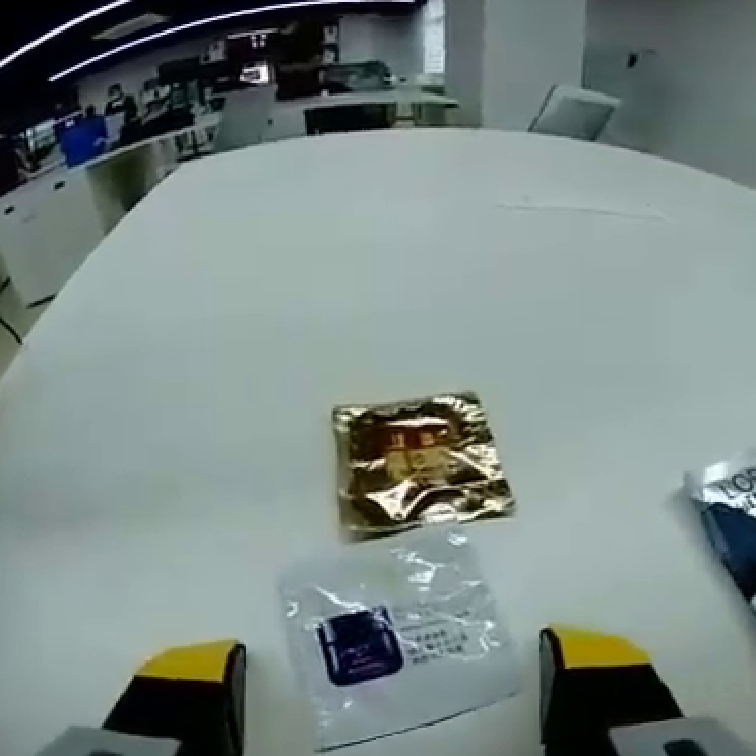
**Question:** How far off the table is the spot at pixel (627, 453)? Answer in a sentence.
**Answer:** It's 0.0 cm up.

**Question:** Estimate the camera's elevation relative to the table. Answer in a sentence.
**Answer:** It's 13.4 cm up.

